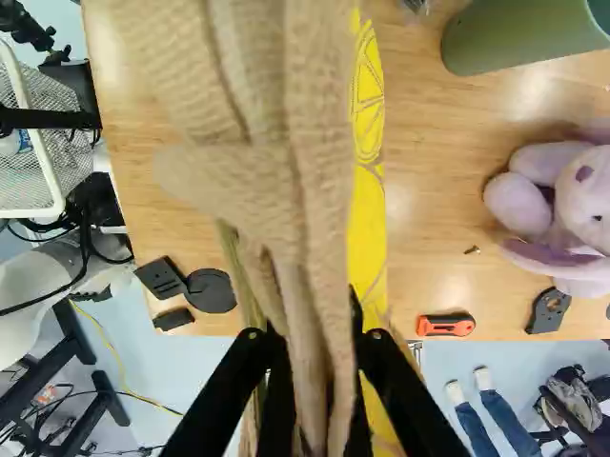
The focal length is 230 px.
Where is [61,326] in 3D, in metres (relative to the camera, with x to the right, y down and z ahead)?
(-1.383, 0.487, 1.212)

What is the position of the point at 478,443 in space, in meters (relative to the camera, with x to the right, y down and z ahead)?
(1.055, 1.304, 1.395)

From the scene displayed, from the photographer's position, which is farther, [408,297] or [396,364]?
[408,297]

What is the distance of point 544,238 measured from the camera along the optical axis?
29.4 cm

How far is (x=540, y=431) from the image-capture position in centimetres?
197.4

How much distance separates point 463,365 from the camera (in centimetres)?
155.8

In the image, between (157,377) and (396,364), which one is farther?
(157,377)

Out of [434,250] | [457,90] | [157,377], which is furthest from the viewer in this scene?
[157,377]

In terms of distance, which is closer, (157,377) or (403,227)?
(403,227)

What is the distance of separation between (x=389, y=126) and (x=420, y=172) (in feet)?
0.258

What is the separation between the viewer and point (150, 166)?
295 mm

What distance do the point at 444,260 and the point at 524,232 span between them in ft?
0.360

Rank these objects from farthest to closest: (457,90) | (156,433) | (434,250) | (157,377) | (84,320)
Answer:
(156,433), (157,377), (84,320), (434,250), (457,90)

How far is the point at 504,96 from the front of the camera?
0.282 m

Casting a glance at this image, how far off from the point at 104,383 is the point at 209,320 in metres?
1.739

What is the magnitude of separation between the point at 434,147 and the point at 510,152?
0.112 m

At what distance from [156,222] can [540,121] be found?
545mm

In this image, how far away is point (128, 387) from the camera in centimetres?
148.6

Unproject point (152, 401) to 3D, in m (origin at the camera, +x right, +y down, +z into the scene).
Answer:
(-1.108, 1.136, 1.554)

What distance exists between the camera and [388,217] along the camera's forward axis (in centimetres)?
34.2

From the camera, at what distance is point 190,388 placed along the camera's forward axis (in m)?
1.524

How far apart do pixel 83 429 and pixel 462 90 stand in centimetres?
224.1

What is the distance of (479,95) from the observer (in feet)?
0.922
